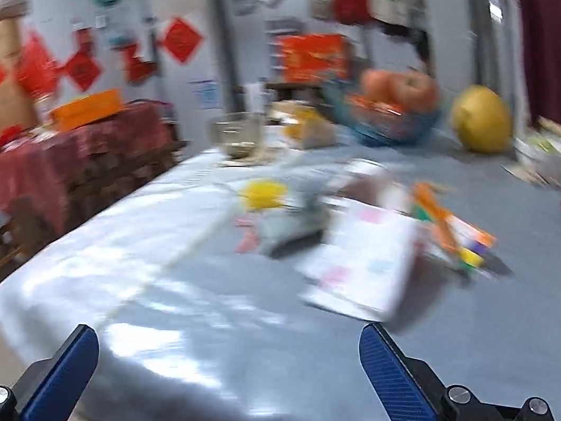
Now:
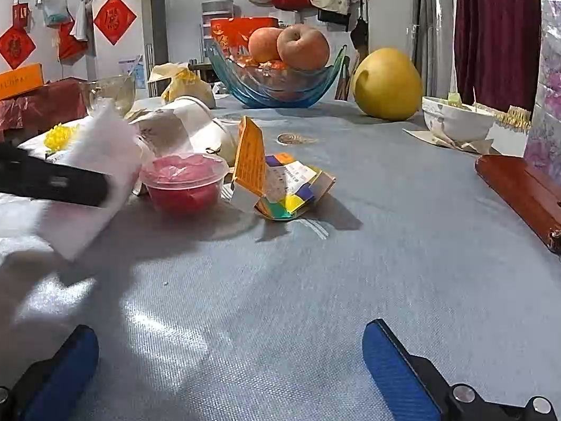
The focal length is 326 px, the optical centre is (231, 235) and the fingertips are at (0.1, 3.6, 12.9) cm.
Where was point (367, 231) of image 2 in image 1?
[517, 275]
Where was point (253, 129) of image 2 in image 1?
[425, 191]
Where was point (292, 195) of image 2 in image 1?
[463, 248]
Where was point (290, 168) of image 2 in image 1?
[450, 222]
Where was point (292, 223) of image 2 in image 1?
[471, 272]
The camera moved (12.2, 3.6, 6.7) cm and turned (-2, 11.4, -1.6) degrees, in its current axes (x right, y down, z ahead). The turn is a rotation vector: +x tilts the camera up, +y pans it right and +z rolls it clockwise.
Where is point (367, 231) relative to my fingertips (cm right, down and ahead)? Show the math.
Same point in image 1: (517, 275)
Lens distortion: too large to triangulate
Depth ≈ 18.1 cm
Right of the camera ≈ 8.0 cm
Down from the camera ≈ -0.3 cm
From the fingertips = (right, down, depth) - fingertips = (8.0, -0.3, 18.1) - (0.1, 3.6, 12.9) = (7.9, -3.9, 5.2) cm
If I closed now, would that point be between the fingertips? no
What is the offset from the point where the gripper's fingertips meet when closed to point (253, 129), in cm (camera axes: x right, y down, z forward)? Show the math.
Same point in image 1: (425, 191)
Lens distortion: too large to triangulate
Depth ≈ 24.0 cm
Right of the camera ≈ 1.6 cm
Down from the camera ≈ -8.2 cm
From the fingertips = (right, down, depth) - fingertips = (1.6, -8.2, 24.0) - (0.1, 3.6, 12.9) = (1.5, -11.8, 11.1) cm
If I closed now, would that point be between the fingertips? no
